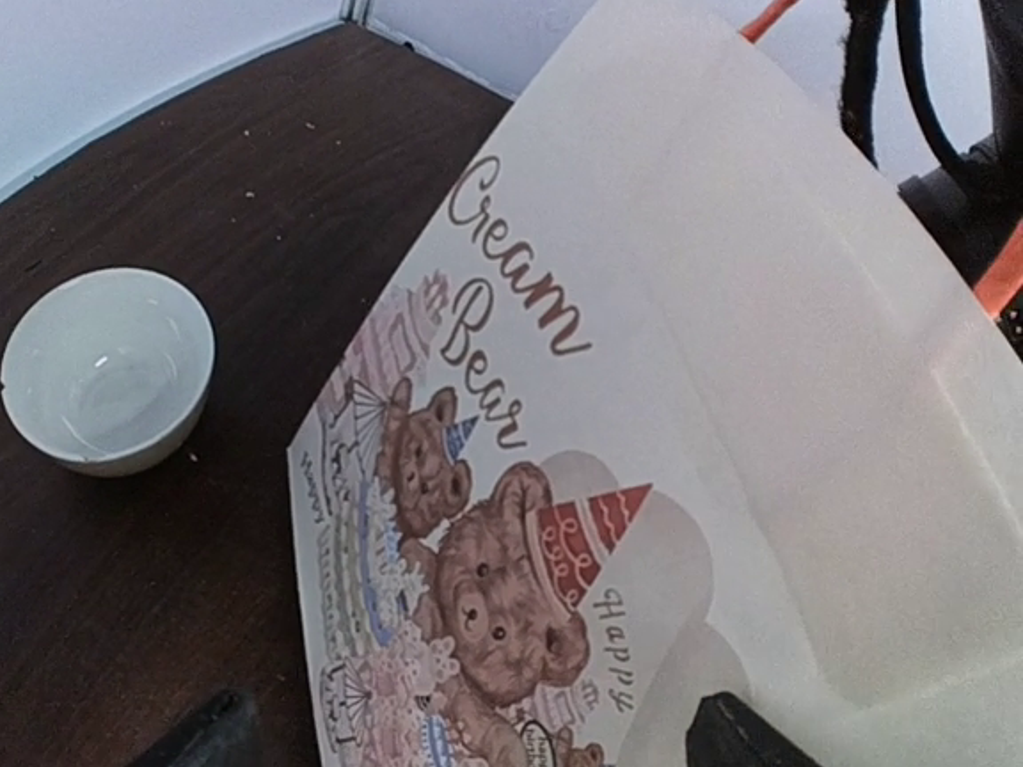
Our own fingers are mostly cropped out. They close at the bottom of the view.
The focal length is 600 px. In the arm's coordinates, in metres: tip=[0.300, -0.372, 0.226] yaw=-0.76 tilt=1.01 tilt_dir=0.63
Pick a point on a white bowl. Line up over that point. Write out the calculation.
White bowl: at (109, 359)
Where the gripper would land: (386, 743)
Gap right in the image: about -0.169 m
Gap up in the image: about 0.184 m
Image right, in the arm's axes = (cos(yaw), sin(yaw)) = (cos(-0.76), sin(-0.76)) = (0.725, -0.689)
Image up, in the arm's axes = (-sin(yaw), cos(yaw)) = (0.689, 0.725)
Move = gap right * image right + gap up * image up = -0.169 * (0.725, -0.689) + 0.184 * (0.689, 0.725) = (0.004, 0.250) m
New position = tip + move = (0.300, -0.372) + (0.004, 0.250) = (0.304, -0.122) m
Distance to move = sqrt(0.004^2 + 0.250^2) = 0.250 m
Lined up before moving (within 0.02 m)? 0.250 >= 0.02, so no
